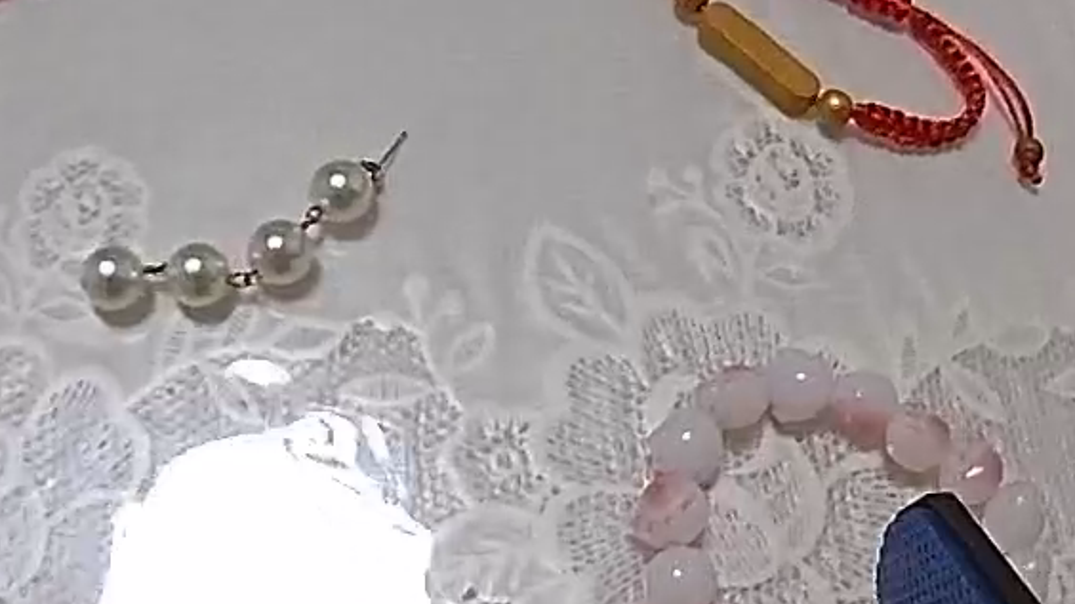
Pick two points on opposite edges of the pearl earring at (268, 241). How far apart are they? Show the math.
True size ≈ 5.5 cm
Opposite edges: (93, 308), (376, 201)
Size in the image = √((376 - 93)² + (308 - 201)²) = 303 px
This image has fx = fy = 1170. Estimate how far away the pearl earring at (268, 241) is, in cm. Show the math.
Depth = focal length · true size / size in the image = 1170 · 5.5 / 303 = 21.2 cm
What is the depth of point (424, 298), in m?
0.211
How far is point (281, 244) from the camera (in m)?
0.206
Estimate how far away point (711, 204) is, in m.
0.219
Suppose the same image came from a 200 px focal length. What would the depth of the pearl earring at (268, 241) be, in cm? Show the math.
Depth = focal length · true size / size in the image = 200 · 5.5 / 303 = 3.6 cm
